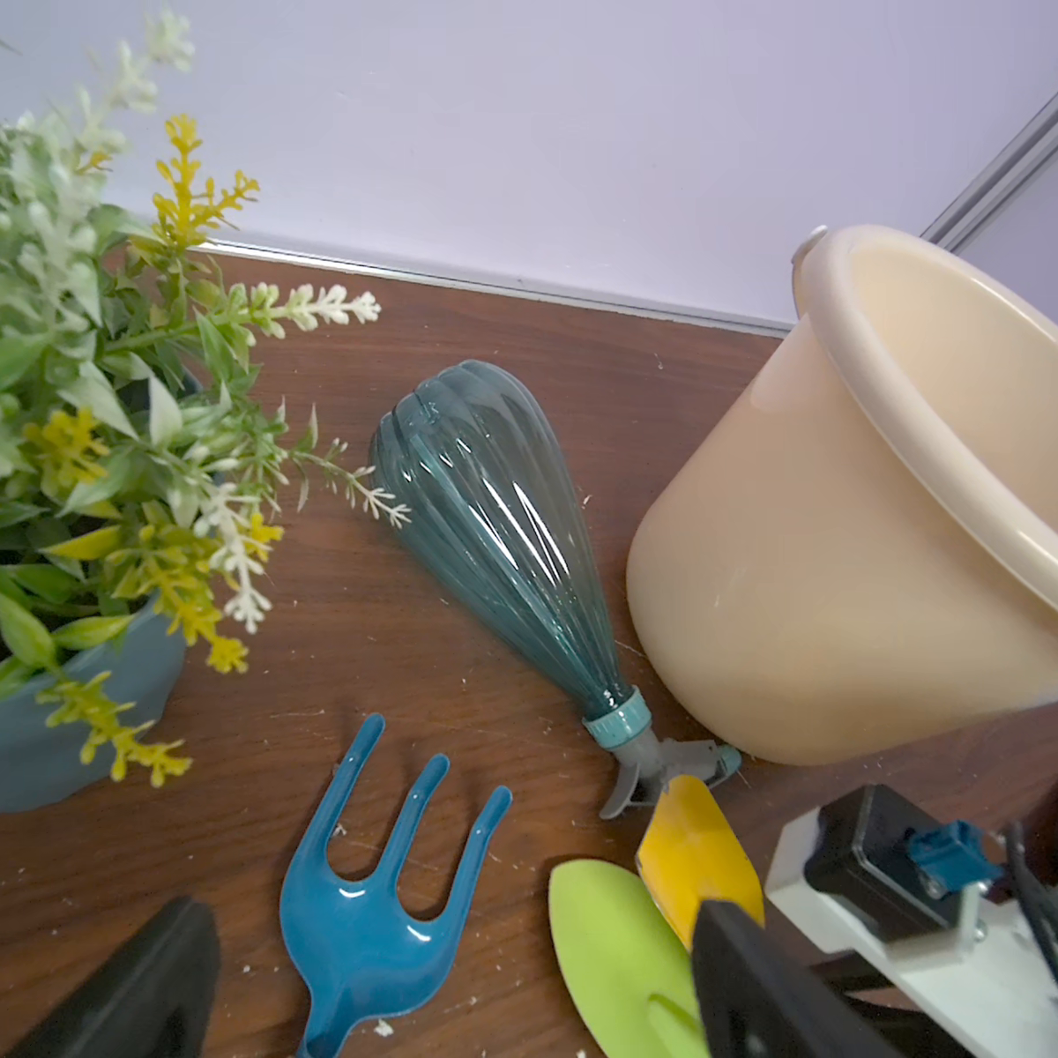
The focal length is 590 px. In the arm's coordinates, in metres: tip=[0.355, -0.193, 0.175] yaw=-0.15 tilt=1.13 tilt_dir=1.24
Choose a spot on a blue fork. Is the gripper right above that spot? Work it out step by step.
Blue fork: pixel (372, 960)
Where the gripper would land: (298, 973)
Gap right in the image ≈ 0.027 m
Gap up in the image ≈ 0.004 m
Image right, in the arm's axes = (cos(yaw), sin(yaw)) = (cos(-0.15), sin(-0.15)) = (0.989, -0.149)
Image up, in the arm's axes = (-sin(yaw), cos(yaw)) = (0.149, 0.989)
Move = gap right × image right + gap up × image up = 0.027 × (0.989, -0.149) + 0.004 × (0.149, 0.989) = (0.027, 0.000) m
Goal = tip + move = (0.355, -0.193) + (0.027, 0.000) = (0.382, -0.193) m
Distance to move = √(0.027² + 0.000²) = 0.027 m
Lined up (within 0.02 m)? 0.027 ≥ 0.02, so no
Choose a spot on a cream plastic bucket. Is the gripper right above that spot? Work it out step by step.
Cream plastic bucket: pixel (936, 541)
Where the gripper would land: (298, 973)
Gap right in the image ≈ 0.164 m
Gap up in the image ≈ 0.105 m
Image right, in the arm's axes = (cos(yaw), sin(yaw)) = (cos(-0.15), sin(-0.15)) = (0.989, -0.149)
Image up, in the arm's axes = (-sin(yaw), cos(yaw)) = (0.149, 0.989)
Move = gap right × image right + gap up × image up = 0.164 × (0.989, -0.149) + 0.105 × (0.149, 0.989) = (0.178, 0.079) m
Goal = tip + move = (0.355, -0.193) + (0.178, 0.079) = (0.533, -0.114) m
Distance to move = √(0.178² + 0.079²) = 0.195 m
Lined up (within 0.02 m)? 0.195 ≥ 0.02, so no
